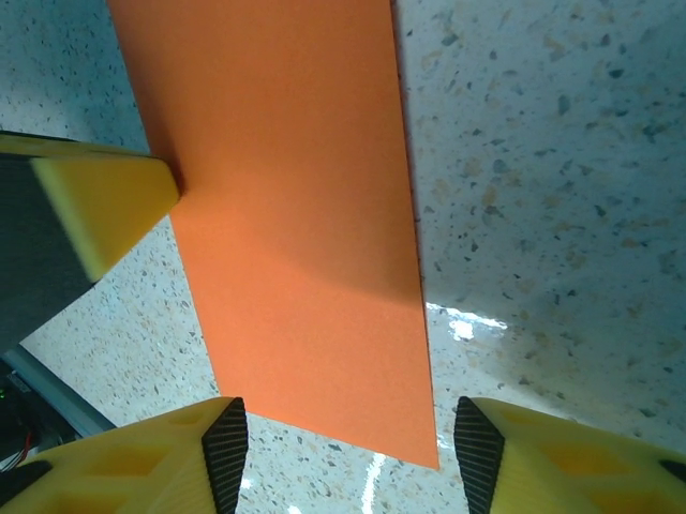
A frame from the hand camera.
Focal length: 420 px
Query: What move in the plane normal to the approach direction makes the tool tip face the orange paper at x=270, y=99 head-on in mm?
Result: left: 22; up: 61
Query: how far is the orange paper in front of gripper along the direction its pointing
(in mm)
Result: 56
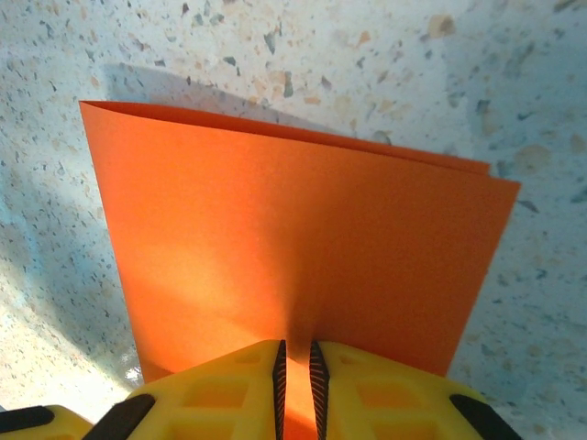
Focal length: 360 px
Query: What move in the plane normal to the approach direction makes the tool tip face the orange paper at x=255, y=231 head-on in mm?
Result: left: 11; up: 33
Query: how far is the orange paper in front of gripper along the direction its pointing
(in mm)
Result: 7
